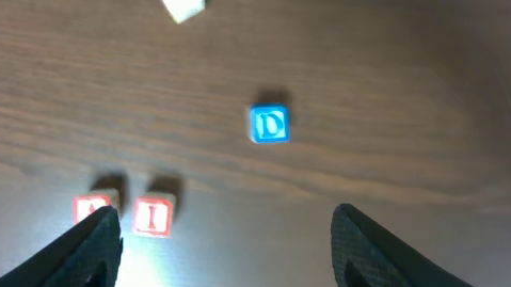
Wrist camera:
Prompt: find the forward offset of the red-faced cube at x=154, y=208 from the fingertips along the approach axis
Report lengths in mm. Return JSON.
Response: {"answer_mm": 157}

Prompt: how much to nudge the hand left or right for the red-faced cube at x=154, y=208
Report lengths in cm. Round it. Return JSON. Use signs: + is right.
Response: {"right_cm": -6}

